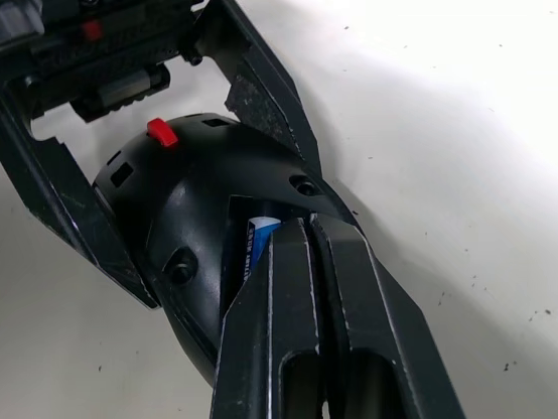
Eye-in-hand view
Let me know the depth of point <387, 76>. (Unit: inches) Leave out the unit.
6.5
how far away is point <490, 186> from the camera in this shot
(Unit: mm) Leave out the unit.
132
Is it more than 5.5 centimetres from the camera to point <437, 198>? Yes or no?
yes
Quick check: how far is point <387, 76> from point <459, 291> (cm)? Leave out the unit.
9.5
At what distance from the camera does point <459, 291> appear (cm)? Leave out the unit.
11.3
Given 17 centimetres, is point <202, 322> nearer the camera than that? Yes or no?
yes
